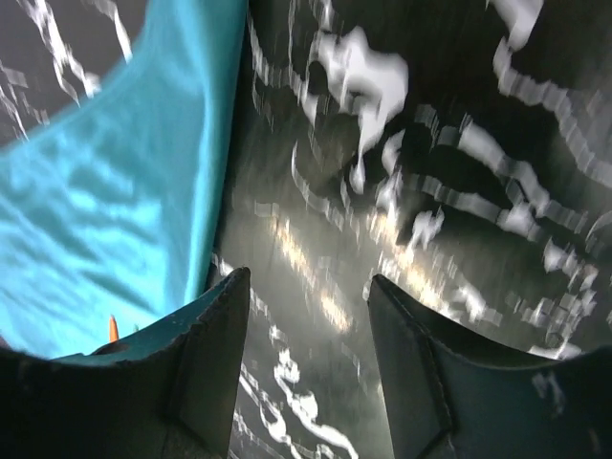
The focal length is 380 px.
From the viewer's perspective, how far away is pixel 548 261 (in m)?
0.139

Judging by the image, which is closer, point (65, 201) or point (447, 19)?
point (447, 19)

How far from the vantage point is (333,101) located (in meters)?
0.145

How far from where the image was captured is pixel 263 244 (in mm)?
194

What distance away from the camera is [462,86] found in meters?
0.125

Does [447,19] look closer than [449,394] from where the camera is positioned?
No

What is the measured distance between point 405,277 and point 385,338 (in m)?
0.058

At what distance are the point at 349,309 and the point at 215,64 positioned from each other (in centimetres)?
12.6

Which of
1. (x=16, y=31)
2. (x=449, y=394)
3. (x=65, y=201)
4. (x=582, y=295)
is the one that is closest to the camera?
(x=449, y=394)

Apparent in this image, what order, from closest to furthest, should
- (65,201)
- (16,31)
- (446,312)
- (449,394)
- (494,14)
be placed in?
(449,394)
(494,14)
(446,312)
(16,31)
(65,201)

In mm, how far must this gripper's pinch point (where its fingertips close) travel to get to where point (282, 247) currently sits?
44

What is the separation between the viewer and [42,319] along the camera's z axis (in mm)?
353

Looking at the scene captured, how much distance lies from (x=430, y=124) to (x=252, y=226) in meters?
0.099

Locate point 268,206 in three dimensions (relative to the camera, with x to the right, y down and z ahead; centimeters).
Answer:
(-2.0, -1.3, 18.2)

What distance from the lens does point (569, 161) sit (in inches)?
4.79

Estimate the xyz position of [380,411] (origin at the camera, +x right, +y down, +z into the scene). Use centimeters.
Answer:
(4.1, 10.3, 21.5)

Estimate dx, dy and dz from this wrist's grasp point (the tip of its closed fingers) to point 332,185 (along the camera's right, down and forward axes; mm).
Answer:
(11, -40, 13)

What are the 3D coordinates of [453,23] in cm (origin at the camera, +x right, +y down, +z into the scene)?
(4.6, -6.7, 11.8)

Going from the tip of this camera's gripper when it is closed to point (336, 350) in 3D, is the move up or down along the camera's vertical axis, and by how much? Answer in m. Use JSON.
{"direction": "down", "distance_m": 0.045}

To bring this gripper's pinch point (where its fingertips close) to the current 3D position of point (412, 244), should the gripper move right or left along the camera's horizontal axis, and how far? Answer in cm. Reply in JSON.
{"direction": "right", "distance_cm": 4.5}

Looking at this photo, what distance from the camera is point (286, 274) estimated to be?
0.197 metres

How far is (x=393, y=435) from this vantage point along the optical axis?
10.6cm

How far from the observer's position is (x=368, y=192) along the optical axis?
0.514 ft

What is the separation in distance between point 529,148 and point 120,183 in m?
0.206

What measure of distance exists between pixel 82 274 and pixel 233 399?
0.219 metres

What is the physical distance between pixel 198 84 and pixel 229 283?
8.2cm

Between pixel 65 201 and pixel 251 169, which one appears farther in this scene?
pixel 65 201
